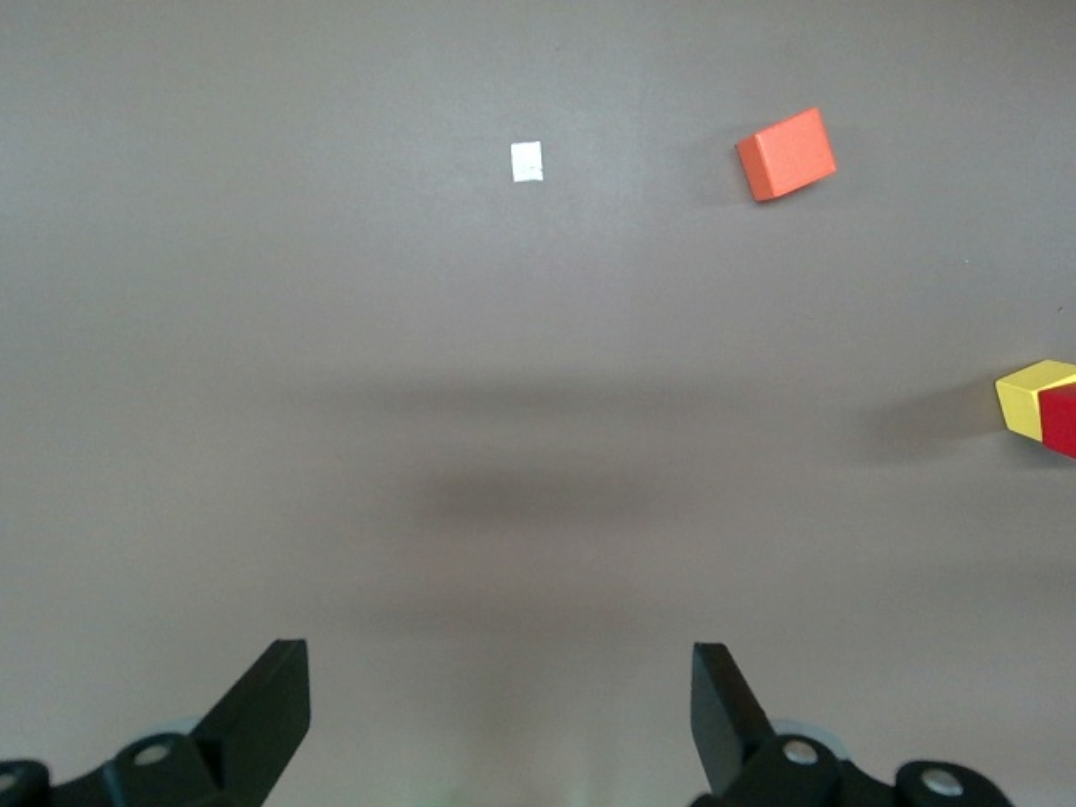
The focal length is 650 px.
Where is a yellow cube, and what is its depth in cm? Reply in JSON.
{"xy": [1017, 390], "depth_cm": 54.3}
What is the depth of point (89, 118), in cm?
51.5
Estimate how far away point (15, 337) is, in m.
0.557
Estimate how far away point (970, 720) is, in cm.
65.0
